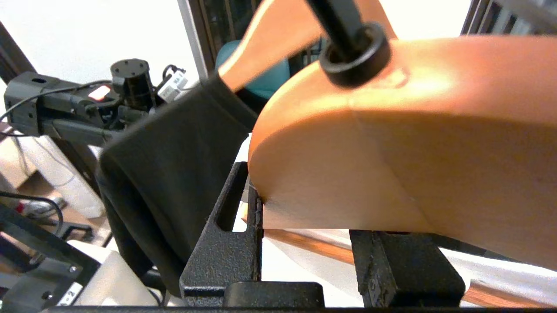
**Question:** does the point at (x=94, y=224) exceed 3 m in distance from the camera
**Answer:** Nope.

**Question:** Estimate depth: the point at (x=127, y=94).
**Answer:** In this image, the depth of the point at (x=127, y=94) is roughly 0.42 m.

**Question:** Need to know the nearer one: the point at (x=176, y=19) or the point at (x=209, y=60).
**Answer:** Depth-wise, of the point at (x=176, y=19) and the point at (x=209, y=60), the nearer is the point at (x=176, y=19).

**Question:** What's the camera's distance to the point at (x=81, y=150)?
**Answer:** The range from the camera to the point at (x=81, y=150) is 1.26 m.

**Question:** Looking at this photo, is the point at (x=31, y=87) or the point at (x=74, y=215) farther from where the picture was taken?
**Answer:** Out of the point at (x=31, y=87) and the point at (x=74, y=215), the one further from the camera is the point at (x=74, y=215).

